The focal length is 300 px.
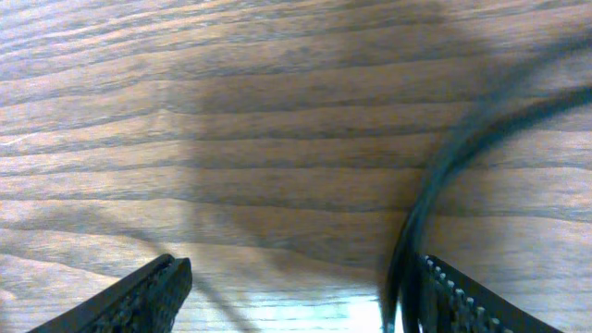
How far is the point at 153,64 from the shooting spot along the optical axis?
0.111 m

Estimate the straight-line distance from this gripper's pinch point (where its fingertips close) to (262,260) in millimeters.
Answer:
18

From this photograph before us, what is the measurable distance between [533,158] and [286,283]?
88 millimetres

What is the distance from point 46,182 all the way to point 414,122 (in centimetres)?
14.7

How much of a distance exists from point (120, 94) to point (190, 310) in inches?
3.45

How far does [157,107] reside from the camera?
112 mm

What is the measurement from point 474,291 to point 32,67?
174 millimetres

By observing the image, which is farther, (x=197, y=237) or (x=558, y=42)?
(x=197, y=237)

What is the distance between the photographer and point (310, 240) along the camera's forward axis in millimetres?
104

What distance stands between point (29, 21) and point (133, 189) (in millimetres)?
81

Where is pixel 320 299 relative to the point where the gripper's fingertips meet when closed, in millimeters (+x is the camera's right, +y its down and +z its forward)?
(9, 13, 10)

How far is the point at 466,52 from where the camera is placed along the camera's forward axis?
0.293 ft

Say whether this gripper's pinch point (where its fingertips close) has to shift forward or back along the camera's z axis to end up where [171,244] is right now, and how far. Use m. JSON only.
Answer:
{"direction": "forward", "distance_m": 0.020}

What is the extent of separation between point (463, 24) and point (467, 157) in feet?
0.131

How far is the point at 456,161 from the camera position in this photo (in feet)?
0.302

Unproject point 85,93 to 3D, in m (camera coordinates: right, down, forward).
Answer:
(-0.084, -0.029, 0.118)

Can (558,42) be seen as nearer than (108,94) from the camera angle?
Yes

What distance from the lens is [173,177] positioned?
113 millimetres

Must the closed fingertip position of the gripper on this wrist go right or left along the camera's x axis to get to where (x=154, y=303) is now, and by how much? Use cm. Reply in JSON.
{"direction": "left", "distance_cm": 3.8}

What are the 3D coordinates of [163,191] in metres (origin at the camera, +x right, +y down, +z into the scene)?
(-0.052, 0.009, 0.114)

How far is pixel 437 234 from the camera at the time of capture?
3.75 inches

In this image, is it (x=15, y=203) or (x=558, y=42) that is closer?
(x=558, y=42)

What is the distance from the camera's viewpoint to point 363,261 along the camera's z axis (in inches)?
3.96

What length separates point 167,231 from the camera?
115mm

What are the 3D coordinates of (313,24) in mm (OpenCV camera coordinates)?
(5, -47, 98)
